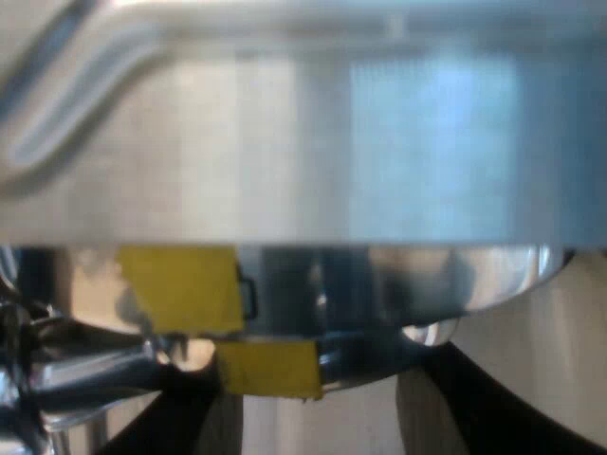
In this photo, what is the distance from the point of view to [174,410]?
0.080 meters

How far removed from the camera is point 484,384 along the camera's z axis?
3.21 inches

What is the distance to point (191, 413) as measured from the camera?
0.259 ft

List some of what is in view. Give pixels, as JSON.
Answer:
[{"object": "metal holder", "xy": [398, 284]}, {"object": "espresso machine", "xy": [303, 142]}]
